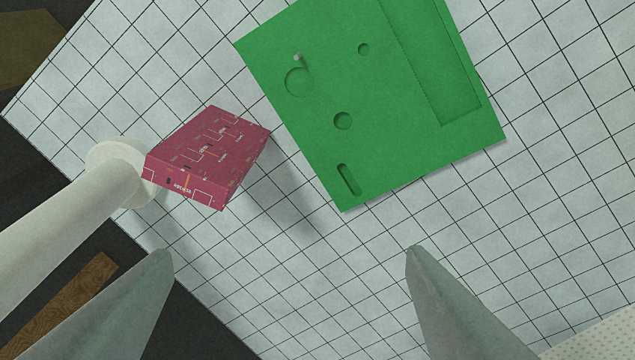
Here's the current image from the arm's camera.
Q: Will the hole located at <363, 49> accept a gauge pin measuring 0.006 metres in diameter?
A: yep
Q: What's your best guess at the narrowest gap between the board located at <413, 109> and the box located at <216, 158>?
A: 0.021 metres
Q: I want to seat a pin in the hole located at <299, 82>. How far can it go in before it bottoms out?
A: 0.004 metres
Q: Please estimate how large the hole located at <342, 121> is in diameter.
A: 0.020 metres
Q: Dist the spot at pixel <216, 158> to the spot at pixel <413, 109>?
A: 0.202 metres
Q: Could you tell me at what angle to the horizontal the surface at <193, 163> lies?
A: 90°
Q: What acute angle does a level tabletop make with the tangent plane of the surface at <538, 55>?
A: 0°
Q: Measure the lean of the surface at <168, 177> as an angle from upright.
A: 90°
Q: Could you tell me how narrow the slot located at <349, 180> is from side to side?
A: 0.012 metres
